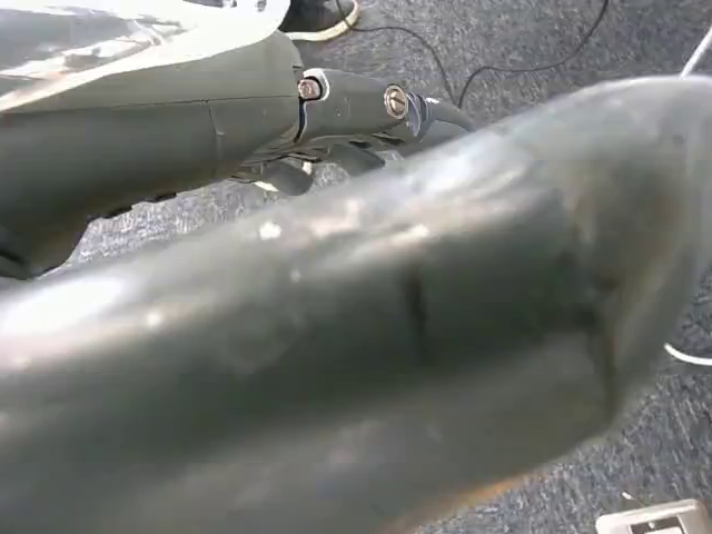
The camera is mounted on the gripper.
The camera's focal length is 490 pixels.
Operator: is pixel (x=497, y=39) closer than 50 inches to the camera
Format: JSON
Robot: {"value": true}
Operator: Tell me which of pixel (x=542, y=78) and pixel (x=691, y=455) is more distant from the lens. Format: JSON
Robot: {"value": "pixel (x=542, y=78)"}
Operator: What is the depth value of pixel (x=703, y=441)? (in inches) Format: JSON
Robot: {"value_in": 20}
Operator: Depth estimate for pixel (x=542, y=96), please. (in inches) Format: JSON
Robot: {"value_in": 29}
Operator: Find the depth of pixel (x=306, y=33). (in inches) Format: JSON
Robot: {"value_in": 36}
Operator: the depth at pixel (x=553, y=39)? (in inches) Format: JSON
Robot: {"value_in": 30}
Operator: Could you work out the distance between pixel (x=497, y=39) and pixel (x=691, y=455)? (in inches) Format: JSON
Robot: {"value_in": 26}
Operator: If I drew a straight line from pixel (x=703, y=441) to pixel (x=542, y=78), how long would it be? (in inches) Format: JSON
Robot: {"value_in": 21}
